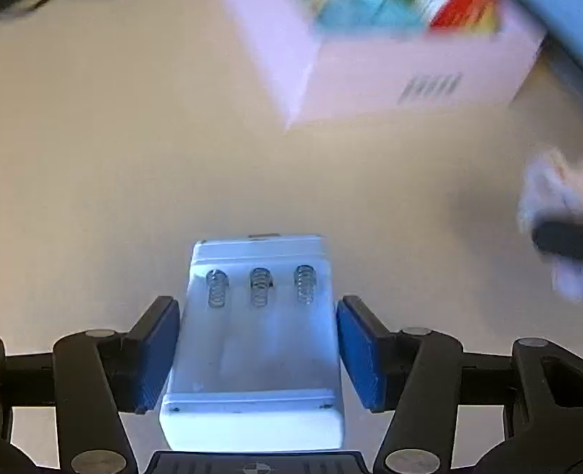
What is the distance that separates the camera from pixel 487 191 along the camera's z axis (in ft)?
1.10

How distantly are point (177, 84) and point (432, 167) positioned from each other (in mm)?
172

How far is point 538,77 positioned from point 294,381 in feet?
1.42

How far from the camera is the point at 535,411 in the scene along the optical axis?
0.07 metres

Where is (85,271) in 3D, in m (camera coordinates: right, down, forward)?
(-0.097, 0.018, 0.240)

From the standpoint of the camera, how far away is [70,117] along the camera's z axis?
0.954 ft

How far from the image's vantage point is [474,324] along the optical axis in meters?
0.27

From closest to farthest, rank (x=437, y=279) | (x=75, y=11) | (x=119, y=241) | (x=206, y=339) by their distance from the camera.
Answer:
(x=206, y=339)
(x=119, y=241)
(x=437, y=279)
(x=75, y=11)

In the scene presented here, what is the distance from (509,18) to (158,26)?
0.879 feet

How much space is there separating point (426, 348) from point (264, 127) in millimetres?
241

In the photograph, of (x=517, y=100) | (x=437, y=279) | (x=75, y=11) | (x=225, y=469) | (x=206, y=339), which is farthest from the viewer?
(x=517, y=100)

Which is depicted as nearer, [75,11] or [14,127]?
[14,127]

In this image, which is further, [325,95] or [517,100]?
[517,100]

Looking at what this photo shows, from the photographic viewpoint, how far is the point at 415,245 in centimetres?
29.4

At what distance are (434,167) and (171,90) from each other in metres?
0.17

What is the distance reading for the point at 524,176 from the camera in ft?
1.16

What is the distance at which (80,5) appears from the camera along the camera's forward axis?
0.35 metres

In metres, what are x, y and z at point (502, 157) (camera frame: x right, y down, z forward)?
(0.151, -0.053, 0.358)

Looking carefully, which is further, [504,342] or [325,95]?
[325,95]

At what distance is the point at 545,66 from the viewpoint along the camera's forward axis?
0.46 metres

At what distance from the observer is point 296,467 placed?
0.06m

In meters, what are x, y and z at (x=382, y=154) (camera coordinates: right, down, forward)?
(0.057, -0.051, 0.329)
